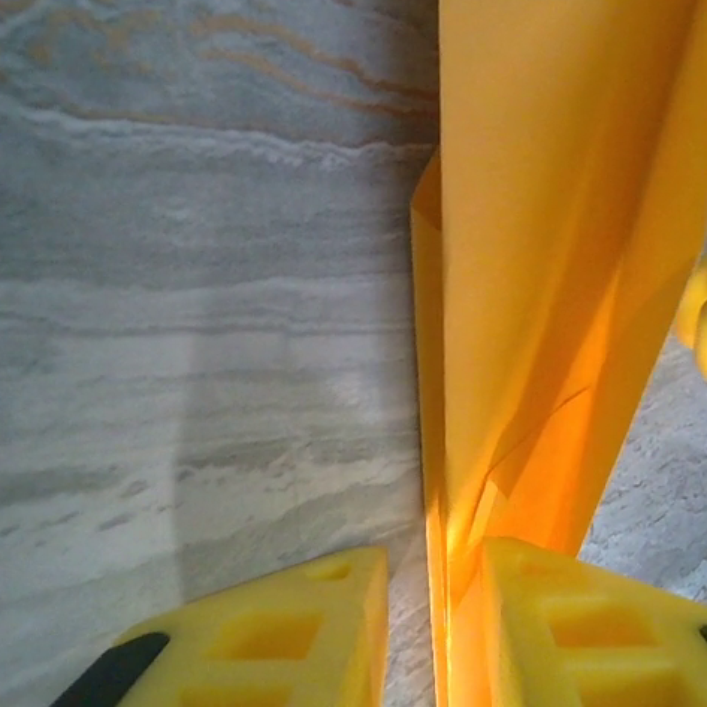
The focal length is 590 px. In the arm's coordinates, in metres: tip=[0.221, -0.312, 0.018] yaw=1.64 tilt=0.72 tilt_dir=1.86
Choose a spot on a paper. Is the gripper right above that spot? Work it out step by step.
Paper: pixel (564, 244)
Where the gripper would land: (413, 557)
Error right in the picture ~ 0.031 m
Error up in the picture ~ 0.049 m
Picture right, in the arm's axes = (cos(yaw), sin(yaw)) = (cos(1.64), sin(1.64)) = (-0.069, 0.998)
Picture up, in the arm's axes = (-sin(yaw), cos(yaw)) = (-0.998, -0.069)
Move = error right * picture right + error up * picture up = 0.031 * (-0.069, 0.998) + 0.049 * (-0.998, -0.069) = (-0.051, 0.028) m
Goal = tip + move = (0.221, -0.312) + (-0.051, 0.028) = (0.170, -0.284) m
Length of the move = sqrt((-0.051)**2 + 0.028**2) = 0.058 m
Lined up (within 0.02 m)? 0.058 >= 0.02, so no
